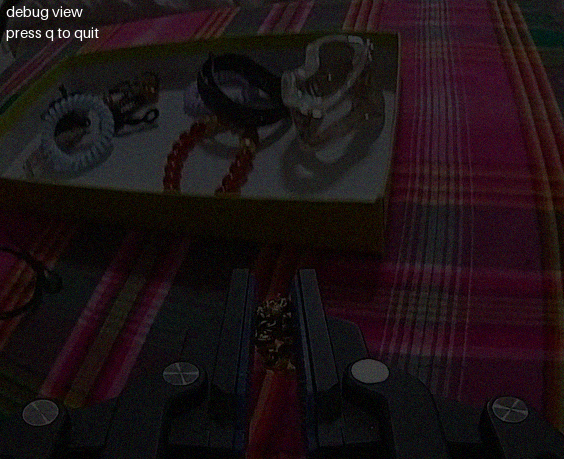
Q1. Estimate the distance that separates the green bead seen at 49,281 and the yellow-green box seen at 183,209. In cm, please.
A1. roughly 8.9 centimeters

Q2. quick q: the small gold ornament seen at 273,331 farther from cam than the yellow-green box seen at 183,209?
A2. nope

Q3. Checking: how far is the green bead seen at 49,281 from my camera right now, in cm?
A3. roughly 22.0 centimeters

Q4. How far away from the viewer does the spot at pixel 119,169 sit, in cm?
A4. roughly 26.9 centimeters

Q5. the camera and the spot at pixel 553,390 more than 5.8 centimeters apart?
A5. yep

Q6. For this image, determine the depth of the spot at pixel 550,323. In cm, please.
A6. roughly 15.9 centimeters

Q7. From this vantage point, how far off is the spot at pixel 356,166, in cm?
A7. roughly 23.4 centimeters

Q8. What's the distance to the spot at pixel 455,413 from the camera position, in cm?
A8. roughly 7.5 centimeters

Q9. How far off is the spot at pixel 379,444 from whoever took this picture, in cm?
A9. roughly 7.0 centimeters

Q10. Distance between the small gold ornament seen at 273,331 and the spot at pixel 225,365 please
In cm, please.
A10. roughly 4.1 centimeters

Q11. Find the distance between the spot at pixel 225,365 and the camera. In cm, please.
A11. roughly 8.5 centimeters

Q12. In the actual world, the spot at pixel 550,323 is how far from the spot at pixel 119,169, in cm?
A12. roughly 24.8 centimeters

